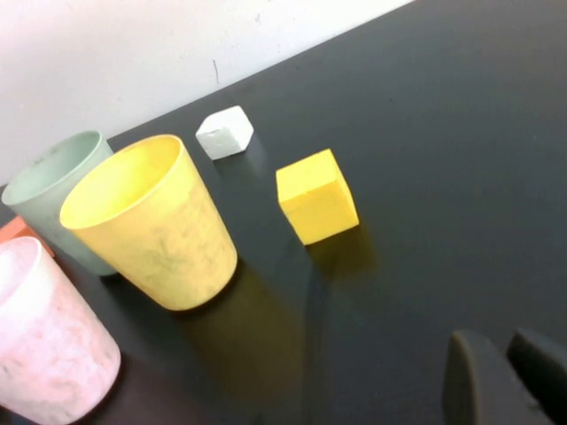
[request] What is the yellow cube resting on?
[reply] The yellow cube is on the dark tabletop.
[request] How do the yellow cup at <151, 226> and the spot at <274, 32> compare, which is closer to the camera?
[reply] the yellow cup at <151, 226>
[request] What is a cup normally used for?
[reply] A cup is normally used for holding drinks.
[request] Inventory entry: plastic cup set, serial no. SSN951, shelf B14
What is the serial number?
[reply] SSN951
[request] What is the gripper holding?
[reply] Nothing
